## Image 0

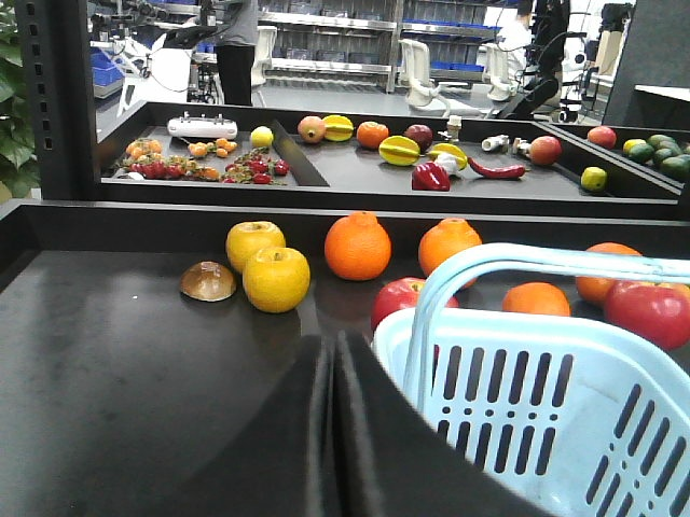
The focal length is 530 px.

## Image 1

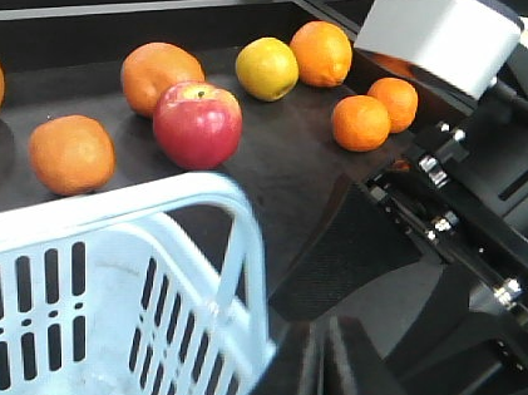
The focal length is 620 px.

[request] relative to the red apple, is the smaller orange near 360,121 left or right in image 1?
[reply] Right
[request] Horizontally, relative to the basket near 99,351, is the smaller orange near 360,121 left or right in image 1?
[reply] Right
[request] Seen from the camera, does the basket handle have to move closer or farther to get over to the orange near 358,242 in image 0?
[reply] Farther
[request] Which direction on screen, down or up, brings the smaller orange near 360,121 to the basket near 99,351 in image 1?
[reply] Down
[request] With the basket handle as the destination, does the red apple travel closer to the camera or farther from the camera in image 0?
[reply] Closer
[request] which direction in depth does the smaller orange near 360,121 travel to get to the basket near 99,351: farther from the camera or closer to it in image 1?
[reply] Closer
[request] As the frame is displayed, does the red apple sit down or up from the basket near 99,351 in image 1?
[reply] Up
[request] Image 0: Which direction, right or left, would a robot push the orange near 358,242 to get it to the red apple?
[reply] Right
